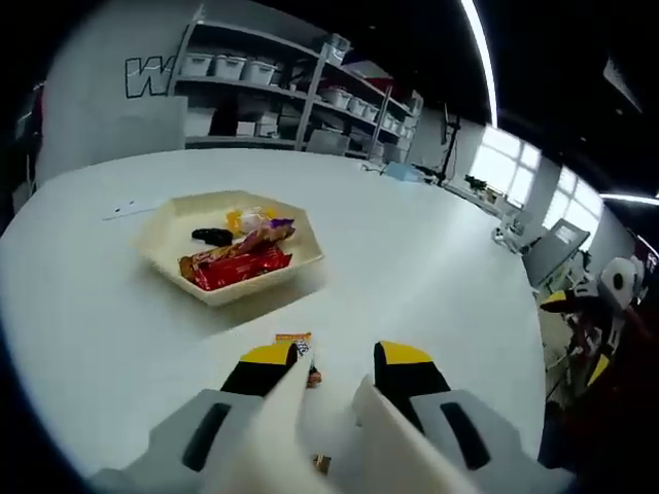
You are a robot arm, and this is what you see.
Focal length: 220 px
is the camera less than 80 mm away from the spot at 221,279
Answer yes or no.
no
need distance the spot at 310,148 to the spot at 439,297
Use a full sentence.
As the crow flies, the spot at 310,148 to the spot at 439,297 is 2392 mm.
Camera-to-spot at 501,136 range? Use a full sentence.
The spot at 501,136 appears at a camera distance of 3485 mm.
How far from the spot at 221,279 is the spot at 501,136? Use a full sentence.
The straight-line distance between the spot at 501,136 and the spot at 221,279 is 5897 mm.
